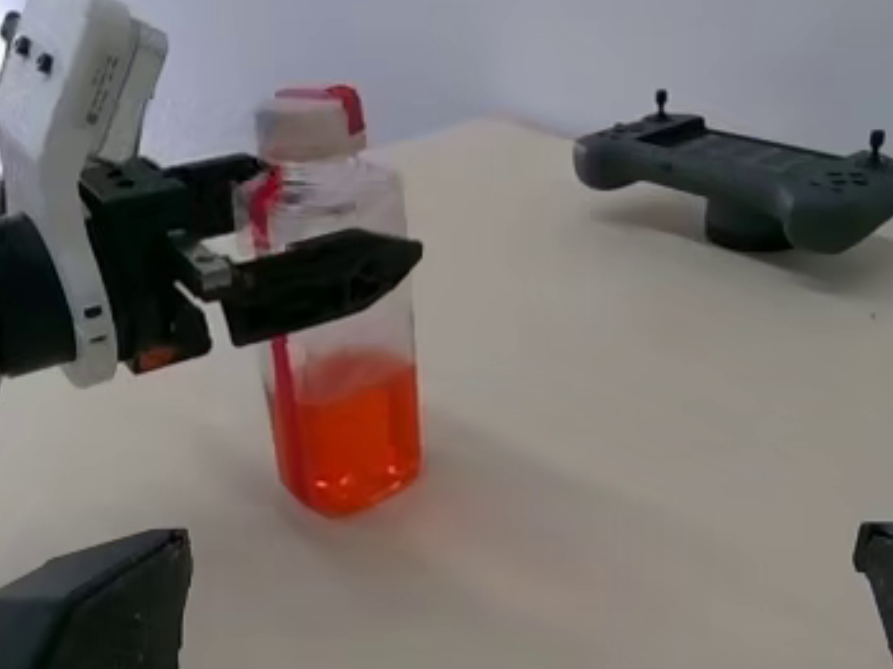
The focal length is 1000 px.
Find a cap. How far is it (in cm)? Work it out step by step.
Location: (311, 123)
Edges: (257, 127), (361, 121)
Size in pixels = sqrt((361 - 257)**2 + (127 - 121)**2) = 104 px
Physical size ~ 3.3 cm
Depth = focal length * physical size / size in pixels = 1000 * 3.3 / 104 = 31.7 cm
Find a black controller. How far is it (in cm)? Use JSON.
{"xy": [779, 197], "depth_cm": 52.7}
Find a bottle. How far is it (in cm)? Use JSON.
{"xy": [344, 400], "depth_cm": 36.4}
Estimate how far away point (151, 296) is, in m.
0.323
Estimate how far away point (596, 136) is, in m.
0.627
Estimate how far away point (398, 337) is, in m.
0.366
